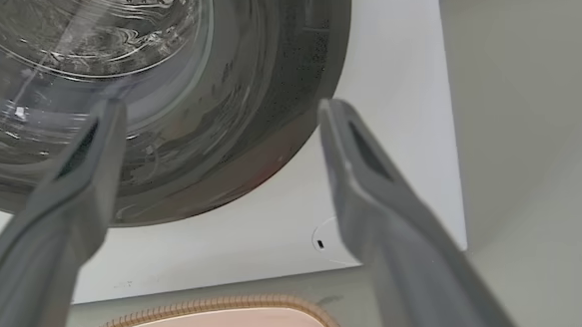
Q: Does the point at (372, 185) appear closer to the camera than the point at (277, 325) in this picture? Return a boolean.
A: True
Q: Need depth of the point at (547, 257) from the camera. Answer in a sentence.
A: The depth is 62.9 cm.
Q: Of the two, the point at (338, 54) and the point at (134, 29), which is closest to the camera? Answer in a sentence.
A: The point at (338, 54) is nearer.
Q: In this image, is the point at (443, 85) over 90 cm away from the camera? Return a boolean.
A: False
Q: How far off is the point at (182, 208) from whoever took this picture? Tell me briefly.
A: About 48.5 cm.
